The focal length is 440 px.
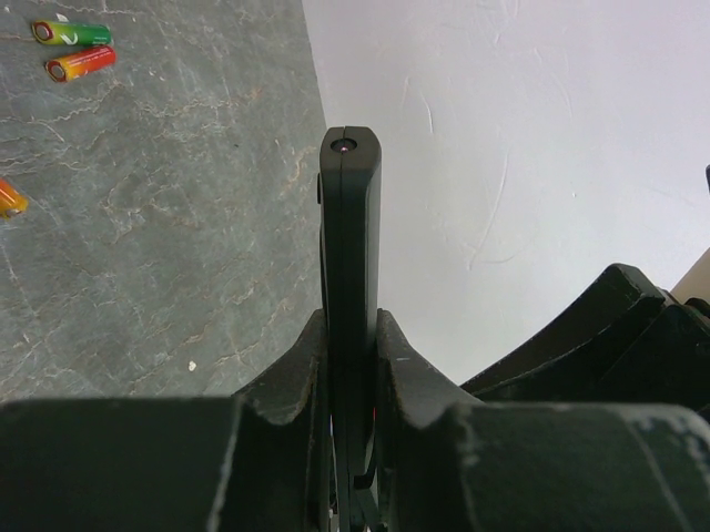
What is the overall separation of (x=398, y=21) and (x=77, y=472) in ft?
2.560

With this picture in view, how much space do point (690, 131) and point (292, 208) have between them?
60.5 cm

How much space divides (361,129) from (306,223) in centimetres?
44.1

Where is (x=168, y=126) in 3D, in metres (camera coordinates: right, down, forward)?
(-0.131, -0.095, 0.293)

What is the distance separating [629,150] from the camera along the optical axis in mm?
663

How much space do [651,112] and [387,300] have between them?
1.650ft

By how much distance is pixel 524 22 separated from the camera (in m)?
0.662

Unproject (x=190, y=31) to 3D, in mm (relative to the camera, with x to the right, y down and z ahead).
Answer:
(-136, -186, 341)

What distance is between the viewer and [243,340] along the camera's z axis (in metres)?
0.344

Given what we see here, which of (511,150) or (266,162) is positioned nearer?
(266,162)

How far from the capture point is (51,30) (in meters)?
0.202

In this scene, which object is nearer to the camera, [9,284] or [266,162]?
[9,284]

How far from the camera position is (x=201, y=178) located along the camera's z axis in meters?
0.322

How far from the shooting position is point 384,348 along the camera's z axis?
0.109 metres

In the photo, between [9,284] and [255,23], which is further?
[255,23]

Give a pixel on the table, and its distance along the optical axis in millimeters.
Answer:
(166, 223), 275 millimeters

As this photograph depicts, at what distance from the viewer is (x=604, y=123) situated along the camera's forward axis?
0.664 meters

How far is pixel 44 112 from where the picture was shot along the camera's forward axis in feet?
0.663
